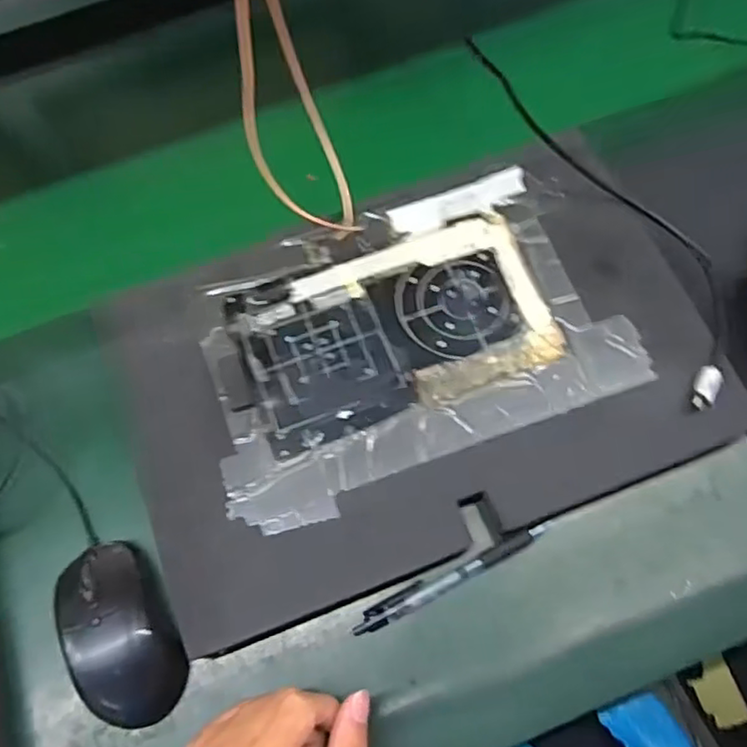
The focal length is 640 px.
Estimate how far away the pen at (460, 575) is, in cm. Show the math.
Edges: (352, 632), (544, 525)
Actual size parallel to the image plane ≈ 14.0 cm
Size in pixels = √((544 - 352)² + (632 - 525)²) = 220 px
Depth = focal length × actual size / size in pixels = 640 × 14.0 / 220 = 40.7 cm
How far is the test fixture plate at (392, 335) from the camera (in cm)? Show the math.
Edges: (226, 394), (535, 281)
Actual size parallel to the image plane ≈ 22.9 cm
Size in pixels = √((535 - 226)² + (394 - 281)²) = 329 px
Depth = focal length × actual size / size in pixels = 640 × 22.9 / 329 = 44.5 cm
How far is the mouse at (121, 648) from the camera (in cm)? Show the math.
Edges: (89, 547), (149, 727)
Actual size parallel to the image plane ≈ 11.8 cm
Size in pixels = √((149 - 89)² + (727 - 547)²) = 190 px
Depth = focal length × actual size / size in pixels = 640 × 11.8 / 190 = 39.7 cm
